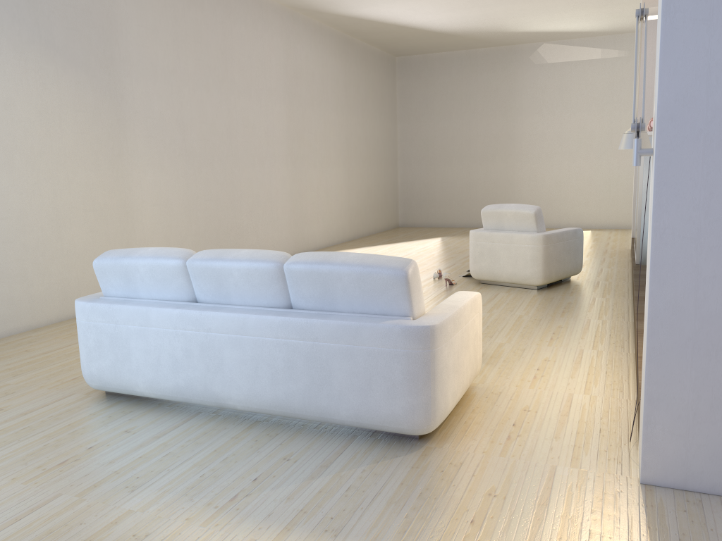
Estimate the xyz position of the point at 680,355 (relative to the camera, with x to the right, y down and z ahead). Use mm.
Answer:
(1183, 315, 2318)

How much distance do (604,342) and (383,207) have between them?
867 centimetres

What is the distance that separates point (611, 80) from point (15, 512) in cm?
1188

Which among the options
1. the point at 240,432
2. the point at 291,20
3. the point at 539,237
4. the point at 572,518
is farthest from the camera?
the point at 291,20

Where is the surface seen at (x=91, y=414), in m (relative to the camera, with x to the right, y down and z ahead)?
(-1.43, 0.77, 3.33)

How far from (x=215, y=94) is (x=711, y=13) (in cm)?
621

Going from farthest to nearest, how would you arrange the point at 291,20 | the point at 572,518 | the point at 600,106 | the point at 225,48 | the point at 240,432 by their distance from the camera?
the point at 600,106 > the point at 291,20 > the point at 225,48 > the point at 240,432 > the point at 572,518

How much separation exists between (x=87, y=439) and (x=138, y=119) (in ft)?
13.6

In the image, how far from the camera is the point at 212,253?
3223mm

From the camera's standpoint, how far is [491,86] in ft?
41.0

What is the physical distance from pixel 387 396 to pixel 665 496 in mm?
1160

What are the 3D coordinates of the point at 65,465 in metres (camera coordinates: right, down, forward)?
(-1.29, 0.86, 2.74)

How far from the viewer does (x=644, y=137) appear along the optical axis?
10.1ft

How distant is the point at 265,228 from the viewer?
8.60 metres

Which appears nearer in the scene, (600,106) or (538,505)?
(538,505)

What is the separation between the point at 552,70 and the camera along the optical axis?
472 inches

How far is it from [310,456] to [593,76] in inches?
434

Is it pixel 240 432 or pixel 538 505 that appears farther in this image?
pixel 240 432

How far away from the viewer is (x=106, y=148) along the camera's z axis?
5.94 m

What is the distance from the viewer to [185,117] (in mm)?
6966

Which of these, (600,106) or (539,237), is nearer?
(539,237)

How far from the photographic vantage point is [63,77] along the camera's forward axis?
5.45 metres

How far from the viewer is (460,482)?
2499 millimetres
